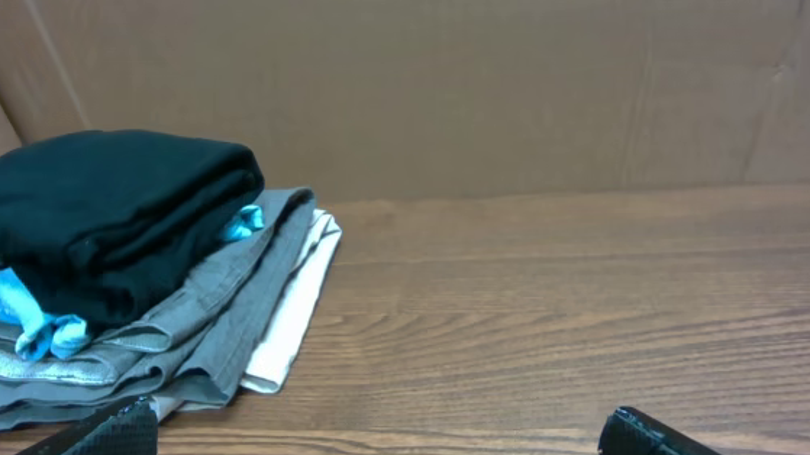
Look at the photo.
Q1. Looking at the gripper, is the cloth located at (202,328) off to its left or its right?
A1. left

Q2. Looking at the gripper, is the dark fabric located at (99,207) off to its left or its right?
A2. left

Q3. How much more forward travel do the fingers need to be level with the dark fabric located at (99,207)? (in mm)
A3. 229 mm

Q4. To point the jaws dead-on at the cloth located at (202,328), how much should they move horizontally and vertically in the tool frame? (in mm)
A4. 123 mm left, 112 mm down

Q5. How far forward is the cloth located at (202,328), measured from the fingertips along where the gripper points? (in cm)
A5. 19.6 cm

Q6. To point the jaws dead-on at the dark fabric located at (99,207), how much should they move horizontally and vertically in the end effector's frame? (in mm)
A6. 193 mm left, 37 mm down

